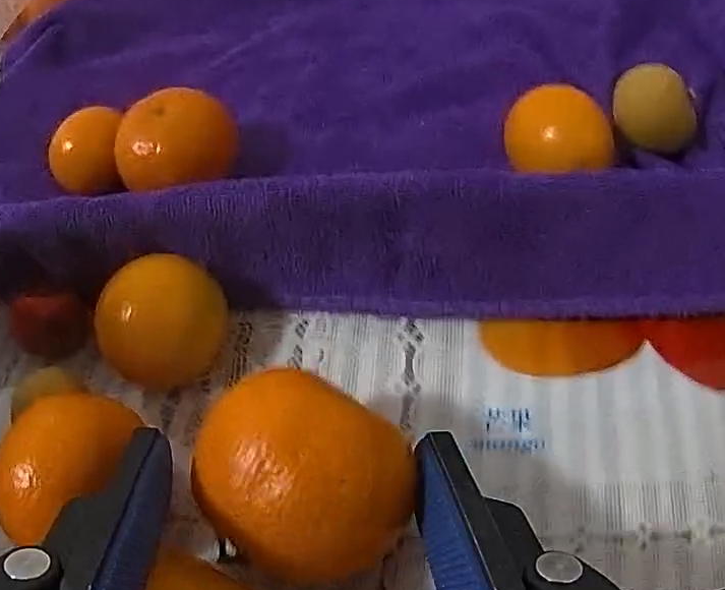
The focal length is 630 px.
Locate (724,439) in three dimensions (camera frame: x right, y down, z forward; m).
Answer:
(0.086, 0.034, 0.127)

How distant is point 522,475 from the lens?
13.3 centimetres

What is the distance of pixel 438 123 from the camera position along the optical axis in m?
0.21

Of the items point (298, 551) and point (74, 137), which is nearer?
point (298, 551)

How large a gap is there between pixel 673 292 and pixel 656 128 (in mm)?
58

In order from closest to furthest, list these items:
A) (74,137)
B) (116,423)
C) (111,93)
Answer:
(116,423) → (74,137) → (111,93)

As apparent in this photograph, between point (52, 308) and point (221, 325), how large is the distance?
2.16 inches

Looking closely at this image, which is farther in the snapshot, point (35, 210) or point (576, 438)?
point (35, 210)

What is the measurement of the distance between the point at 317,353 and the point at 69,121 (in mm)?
128

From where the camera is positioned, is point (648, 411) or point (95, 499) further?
point (648, 411)

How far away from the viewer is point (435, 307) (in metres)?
0.16

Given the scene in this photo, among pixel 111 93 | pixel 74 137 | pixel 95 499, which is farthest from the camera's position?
pixel 111 93

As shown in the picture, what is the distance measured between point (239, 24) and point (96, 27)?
7.5 centimetres

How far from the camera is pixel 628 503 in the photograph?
4.86 inches

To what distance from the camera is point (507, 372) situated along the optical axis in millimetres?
150

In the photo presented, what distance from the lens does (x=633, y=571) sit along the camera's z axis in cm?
11.3

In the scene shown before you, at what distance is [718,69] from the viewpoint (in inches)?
7.96

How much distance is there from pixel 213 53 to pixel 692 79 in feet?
0.69

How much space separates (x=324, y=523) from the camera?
0.10 m

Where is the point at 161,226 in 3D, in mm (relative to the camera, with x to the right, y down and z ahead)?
(-52, -18, 156)

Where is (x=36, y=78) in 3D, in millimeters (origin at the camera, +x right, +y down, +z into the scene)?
(-149, -101, 249)

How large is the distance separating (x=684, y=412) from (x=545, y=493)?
1.59 inches

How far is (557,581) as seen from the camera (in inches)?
3.00
